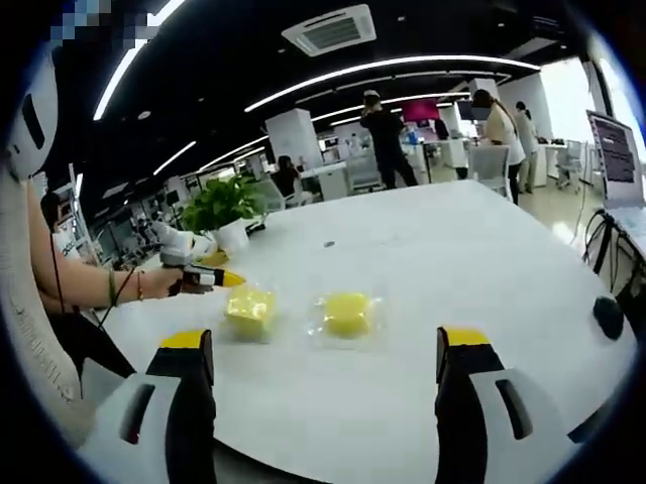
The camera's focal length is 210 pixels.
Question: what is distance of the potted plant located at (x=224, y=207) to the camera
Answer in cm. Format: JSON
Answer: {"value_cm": 76}

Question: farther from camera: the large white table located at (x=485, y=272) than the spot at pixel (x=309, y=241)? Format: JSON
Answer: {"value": false}

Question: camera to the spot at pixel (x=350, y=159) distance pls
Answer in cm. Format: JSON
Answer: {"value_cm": 322}

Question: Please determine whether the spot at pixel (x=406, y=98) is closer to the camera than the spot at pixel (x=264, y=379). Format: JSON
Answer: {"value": false}

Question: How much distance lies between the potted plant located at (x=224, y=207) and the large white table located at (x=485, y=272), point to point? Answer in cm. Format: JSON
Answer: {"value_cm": 85}

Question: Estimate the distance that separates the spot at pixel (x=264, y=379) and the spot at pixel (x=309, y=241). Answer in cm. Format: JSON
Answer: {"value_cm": 52}

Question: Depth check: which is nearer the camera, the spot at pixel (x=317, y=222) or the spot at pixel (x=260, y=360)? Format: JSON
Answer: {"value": "spot at pixel (x=260, y=360)"}

